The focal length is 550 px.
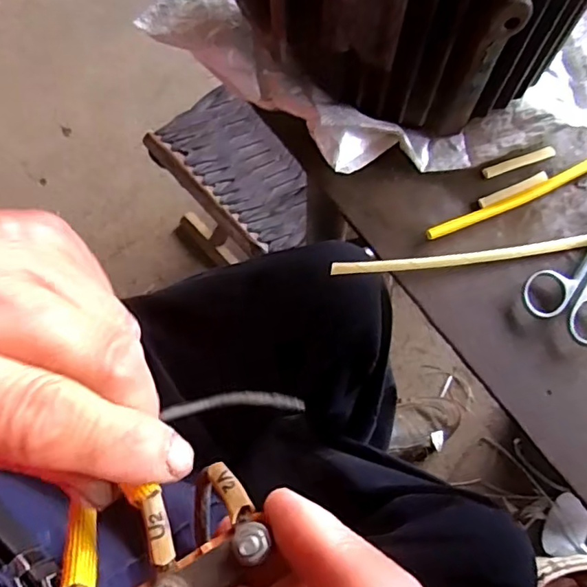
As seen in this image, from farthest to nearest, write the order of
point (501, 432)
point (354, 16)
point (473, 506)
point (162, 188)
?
point (162, 188) > point (501, 432) > point (473, 506) > point (354, 16)

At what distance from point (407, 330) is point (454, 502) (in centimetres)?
50.9

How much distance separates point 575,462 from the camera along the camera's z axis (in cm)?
29.8

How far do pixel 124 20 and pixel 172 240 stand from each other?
52.3cm

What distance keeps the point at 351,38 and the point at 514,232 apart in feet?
0.49

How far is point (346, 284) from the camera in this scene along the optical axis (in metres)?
0.48

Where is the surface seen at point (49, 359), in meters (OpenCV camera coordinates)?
(-0.063, 0.017, 0.142)

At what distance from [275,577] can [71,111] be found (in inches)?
48.63

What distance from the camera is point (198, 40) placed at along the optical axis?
12.89 inches

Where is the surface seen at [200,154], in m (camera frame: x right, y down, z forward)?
(-0.132, -0.196, 0.773)

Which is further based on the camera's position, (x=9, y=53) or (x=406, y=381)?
(x=9, y=53)

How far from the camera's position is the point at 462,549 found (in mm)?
439

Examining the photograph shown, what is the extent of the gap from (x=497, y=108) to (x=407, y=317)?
67.4cm

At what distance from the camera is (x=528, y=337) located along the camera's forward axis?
1.049 feet

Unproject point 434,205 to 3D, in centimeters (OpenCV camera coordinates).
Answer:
(8.9, -5.5, 34.4)

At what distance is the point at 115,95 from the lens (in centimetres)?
116.6

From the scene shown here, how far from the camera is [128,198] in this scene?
111.2 cm

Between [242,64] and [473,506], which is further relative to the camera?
[473,506]

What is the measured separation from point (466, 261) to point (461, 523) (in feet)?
0.87

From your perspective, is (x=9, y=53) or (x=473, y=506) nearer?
(x=473, y=506)

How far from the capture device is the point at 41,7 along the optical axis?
3.999ft

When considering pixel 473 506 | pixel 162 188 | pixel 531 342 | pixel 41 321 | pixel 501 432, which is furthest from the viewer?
pixel 162 188

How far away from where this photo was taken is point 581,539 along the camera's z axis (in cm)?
86.2
